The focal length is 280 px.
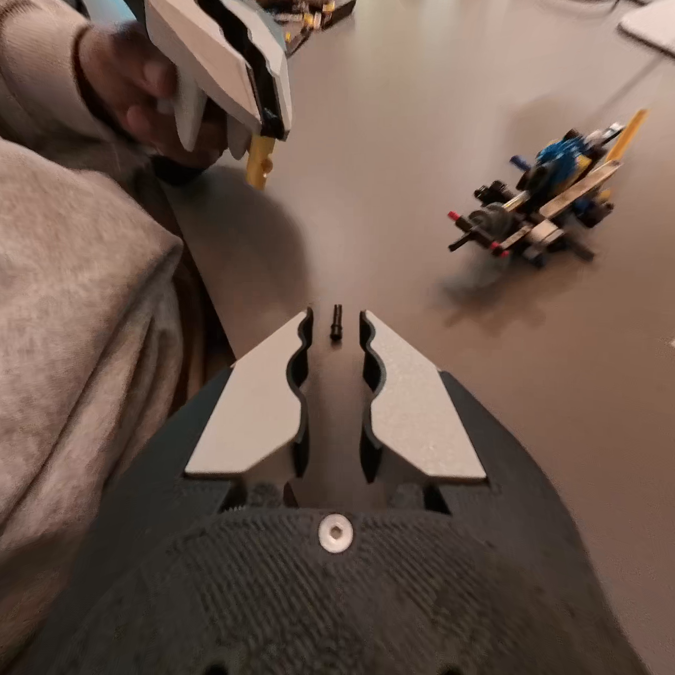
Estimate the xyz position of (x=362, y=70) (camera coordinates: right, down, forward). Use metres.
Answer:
(0.027, -0.286, 0.303)

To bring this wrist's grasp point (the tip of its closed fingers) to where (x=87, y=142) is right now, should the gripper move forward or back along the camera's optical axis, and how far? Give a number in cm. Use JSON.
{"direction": "forward", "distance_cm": 8.7}

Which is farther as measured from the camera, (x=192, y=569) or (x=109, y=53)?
(x=109, y=53)

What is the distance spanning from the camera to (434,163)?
242 mm

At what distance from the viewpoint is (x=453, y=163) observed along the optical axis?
241 mm

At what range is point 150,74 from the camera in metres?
0.142

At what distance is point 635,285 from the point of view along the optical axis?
188mm

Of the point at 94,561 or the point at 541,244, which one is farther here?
the point at 541,244

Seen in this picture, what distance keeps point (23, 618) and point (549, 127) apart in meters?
0.462

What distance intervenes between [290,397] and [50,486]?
0.358ft

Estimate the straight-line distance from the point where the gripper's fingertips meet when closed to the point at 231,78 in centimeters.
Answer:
10.7

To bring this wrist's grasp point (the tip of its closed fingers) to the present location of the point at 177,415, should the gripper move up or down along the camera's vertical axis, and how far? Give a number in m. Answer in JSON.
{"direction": "down", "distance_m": 0.036}

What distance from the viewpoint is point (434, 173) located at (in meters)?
0.237

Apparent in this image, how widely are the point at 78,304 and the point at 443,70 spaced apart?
0.390 m

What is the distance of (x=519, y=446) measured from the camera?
0.069 m

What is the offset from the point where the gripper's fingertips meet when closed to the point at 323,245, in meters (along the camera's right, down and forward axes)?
(-0.010, -0.054, 0.058)

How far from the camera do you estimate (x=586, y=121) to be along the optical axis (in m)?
0.256

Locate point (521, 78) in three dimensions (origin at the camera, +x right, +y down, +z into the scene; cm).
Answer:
(18.6, -26.2, 28.7)

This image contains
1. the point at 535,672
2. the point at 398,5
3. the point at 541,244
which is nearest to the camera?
the point at 535,672

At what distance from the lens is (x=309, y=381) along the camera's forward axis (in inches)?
6.67

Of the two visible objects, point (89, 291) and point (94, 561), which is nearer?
point (94, 561)

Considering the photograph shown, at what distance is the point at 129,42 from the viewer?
147 millimetres

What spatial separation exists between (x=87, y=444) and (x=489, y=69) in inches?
17.93

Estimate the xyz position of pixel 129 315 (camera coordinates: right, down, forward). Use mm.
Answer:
(-112, -12, 152)

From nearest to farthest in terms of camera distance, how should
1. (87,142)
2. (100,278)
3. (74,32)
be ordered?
1. (100,278)
2. (74,32)
3. (87,142)

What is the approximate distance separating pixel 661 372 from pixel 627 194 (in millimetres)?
148

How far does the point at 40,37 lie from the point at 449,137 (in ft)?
1.001
